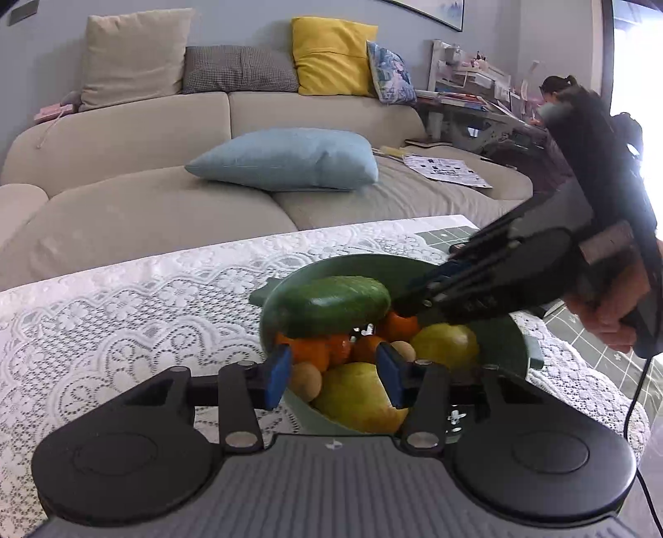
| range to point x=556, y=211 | 15cm |
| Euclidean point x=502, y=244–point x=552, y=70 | 233cm |
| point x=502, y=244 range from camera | 20cm |
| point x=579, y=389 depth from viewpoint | 25cm |
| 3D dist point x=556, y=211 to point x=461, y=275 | 7cm |
